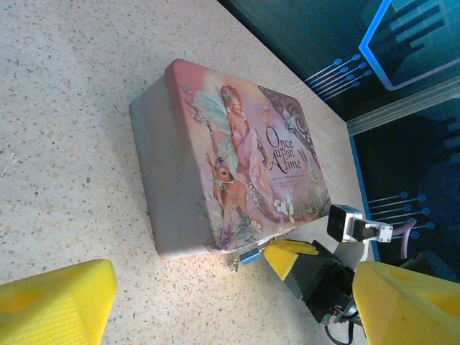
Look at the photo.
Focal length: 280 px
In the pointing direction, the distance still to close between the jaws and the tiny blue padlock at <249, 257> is 19 cm.
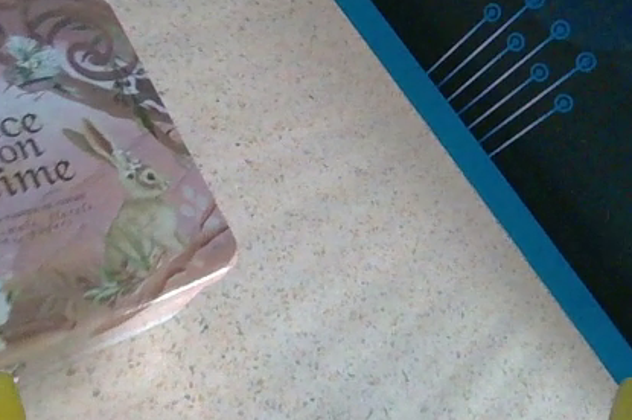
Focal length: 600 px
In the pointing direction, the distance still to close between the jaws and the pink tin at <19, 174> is 17 cm.
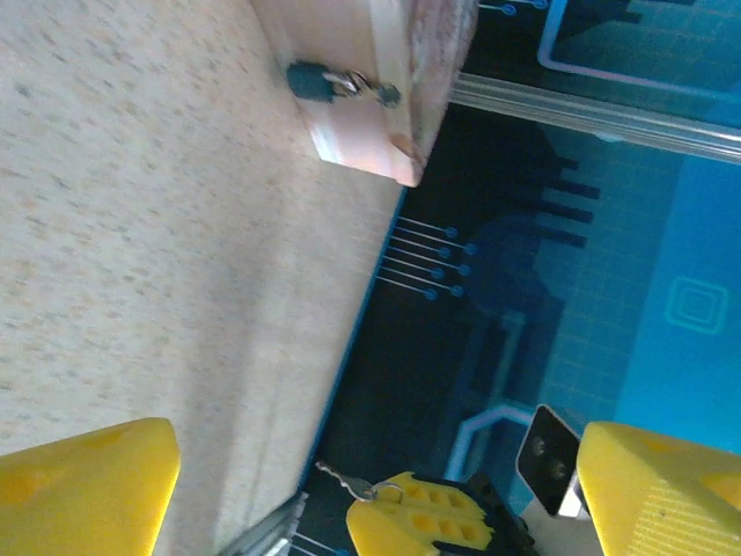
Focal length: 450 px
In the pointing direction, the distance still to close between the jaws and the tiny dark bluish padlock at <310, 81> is 22 cm.
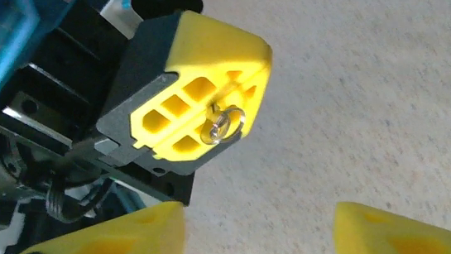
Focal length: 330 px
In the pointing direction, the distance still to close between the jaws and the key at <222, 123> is 5 cm.
